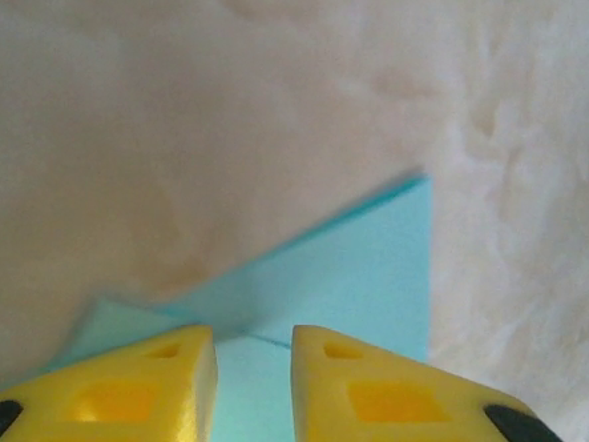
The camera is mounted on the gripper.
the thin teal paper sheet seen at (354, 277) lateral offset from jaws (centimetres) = 2 to the right
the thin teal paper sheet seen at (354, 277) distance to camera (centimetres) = 11
